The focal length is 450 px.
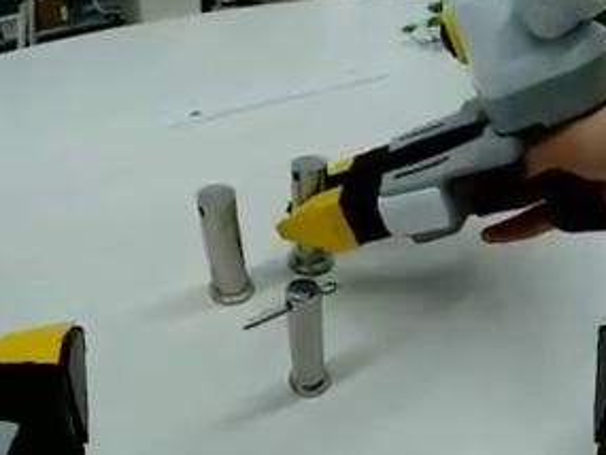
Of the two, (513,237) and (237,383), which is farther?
(513,237)

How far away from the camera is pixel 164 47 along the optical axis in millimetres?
696

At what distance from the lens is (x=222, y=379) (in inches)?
8.00

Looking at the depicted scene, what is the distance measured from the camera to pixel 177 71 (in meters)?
0.58

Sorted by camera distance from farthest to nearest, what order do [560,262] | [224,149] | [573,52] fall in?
[224,149], [560,262], [573,52]

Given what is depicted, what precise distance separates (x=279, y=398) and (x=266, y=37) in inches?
26.83

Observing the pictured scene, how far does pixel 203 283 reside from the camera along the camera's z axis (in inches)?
10.03

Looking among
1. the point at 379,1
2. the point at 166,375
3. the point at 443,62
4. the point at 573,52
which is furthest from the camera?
the point at 379,1

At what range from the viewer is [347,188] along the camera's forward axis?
0.707 feet

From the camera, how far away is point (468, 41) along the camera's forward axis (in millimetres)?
162

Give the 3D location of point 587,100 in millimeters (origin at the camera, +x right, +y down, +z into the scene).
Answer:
(114, -46, 149)

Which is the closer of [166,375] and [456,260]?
[166,375]

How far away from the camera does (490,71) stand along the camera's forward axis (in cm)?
15.6

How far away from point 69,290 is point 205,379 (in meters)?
0.11

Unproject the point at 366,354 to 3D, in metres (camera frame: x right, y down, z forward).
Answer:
(0.030, 0.063, 0.214)

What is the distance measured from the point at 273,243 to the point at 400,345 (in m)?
0.11

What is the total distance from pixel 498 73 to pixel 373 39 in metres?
0.62

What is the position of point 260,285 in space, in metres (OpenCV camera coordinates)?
(-0.024, 0.034, 0.255)

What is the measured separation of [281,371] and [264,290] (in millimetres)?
57

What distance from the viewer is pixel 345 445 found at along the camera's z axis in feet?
0.57

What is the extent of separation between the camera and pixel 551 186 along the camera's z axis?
6.92 inches

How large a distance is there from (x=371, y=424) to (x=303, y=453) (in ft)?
0.10

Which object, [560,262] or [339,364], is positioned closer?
[339,364]
